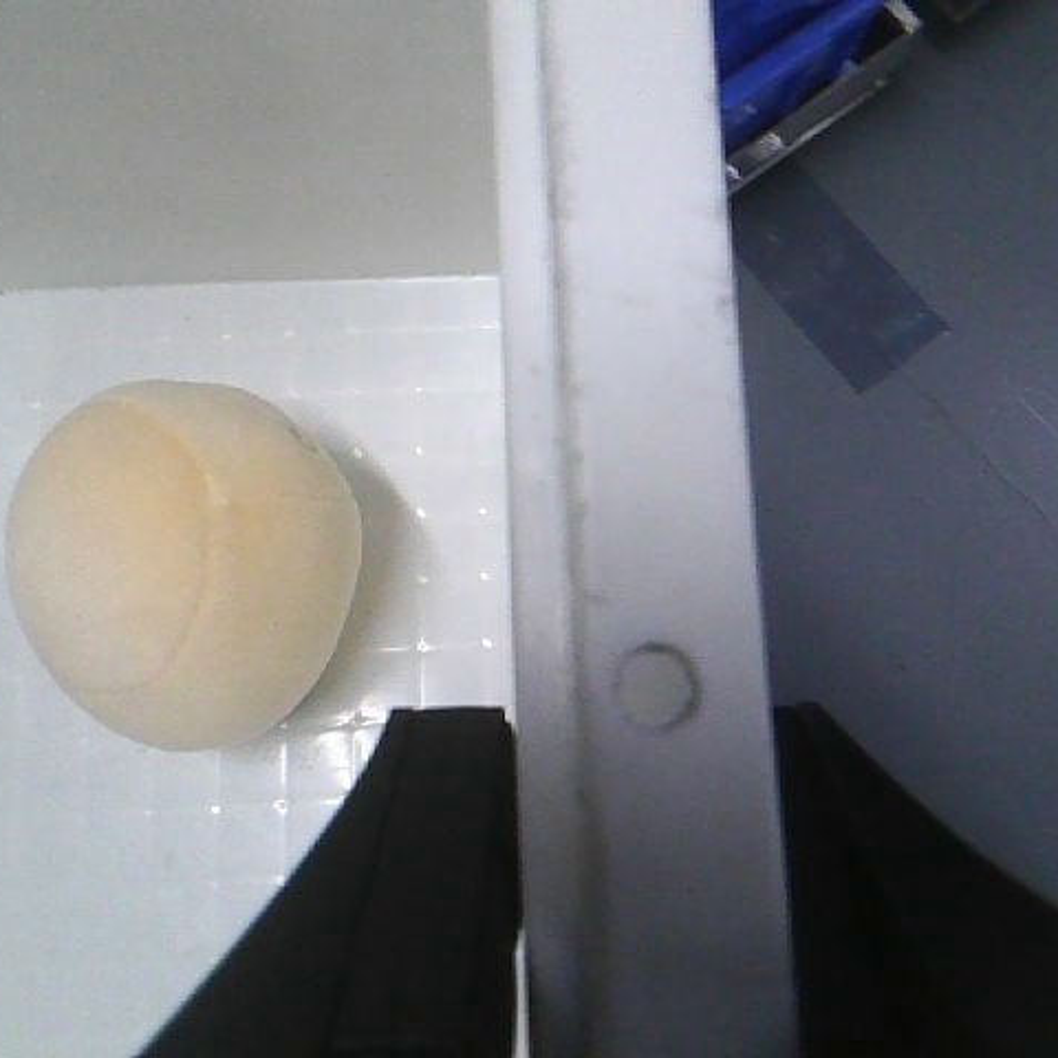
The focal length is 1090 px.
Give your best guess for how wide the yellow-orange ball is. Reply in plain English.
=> I'd say 8.4 cm.
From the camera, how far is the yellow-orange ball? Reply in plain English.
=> Roughly 23.5 cm.
